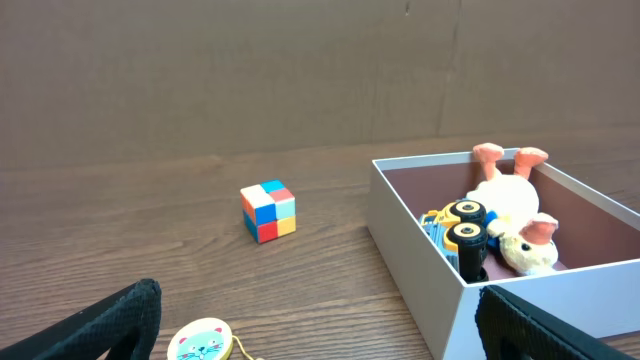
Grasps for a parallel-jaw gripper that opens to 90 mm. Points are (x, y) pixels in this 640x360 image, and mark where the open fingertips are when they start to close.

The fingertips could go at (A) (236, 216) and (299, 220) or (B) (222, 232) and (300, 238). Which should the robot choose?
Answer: A

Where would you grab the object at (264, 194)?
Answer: [[238, 223], [296, 207]]

